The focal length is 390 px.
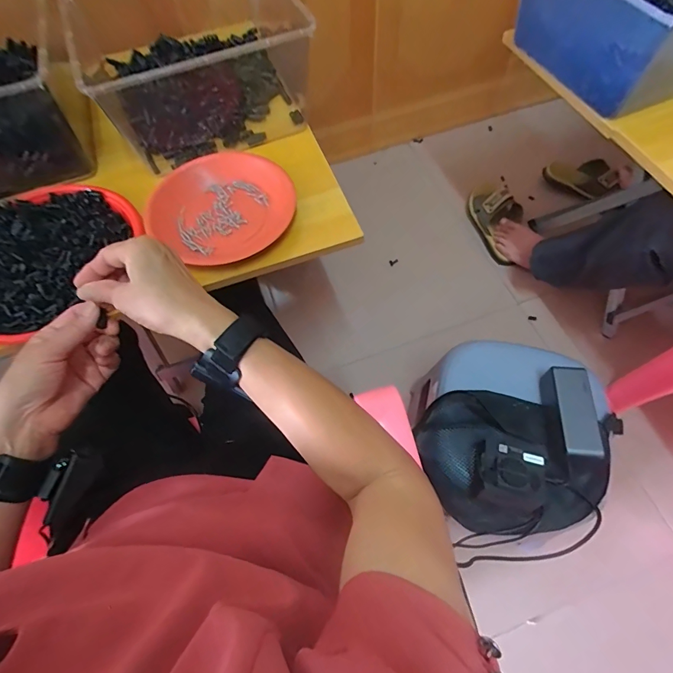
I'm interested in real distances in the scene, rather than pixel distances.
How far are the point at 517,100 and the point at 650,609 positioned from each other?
4.862ft

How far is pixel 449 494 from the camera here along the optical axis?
0.575m

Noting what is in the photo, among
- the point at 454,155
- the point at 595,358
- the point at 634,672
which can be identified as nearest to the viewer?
the point at 634,672

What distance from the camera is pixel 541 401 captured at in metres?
0.600

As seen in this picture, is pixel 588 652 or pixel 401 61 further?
pixel 401 61

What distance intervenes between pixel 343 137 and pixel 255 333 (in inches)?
41.46

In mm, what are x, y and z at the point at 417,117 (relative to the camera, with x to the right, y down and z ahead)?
(266, -715, 1281)

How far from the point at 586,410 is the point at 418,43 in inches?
43.05

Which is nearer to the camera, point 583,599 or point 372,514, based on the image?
point 372,514

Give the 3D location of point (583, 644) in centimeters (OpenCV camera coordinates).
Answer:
(47.4, 59.1, 75.2)

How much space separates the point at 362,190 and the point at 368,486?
4.256ft

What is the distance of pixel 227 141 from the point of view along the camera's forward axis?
598 millimetres

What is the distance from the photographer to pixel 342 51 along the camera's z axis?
1067 mm

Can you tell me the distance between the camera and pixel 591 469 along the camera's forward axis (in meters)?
0.550

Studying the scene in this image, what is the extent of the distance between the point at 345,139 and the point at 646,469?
114.4 cm

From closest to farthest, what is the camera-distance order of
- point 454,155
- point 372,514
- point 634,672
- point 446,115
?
point 372,514 < point 634,672 < point 446,115 < point 454,155

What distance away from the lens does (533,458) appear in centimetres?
52.4

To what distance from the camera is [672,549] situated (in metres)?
0.763

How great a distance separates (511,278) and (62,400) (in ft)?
3.411

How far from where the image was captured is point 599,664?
0.734 metres

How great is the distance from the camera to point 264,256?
1.614 feet

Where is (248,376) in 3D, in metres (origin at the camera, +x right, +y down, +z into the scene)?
(-0.072, 0.033, 0.319)
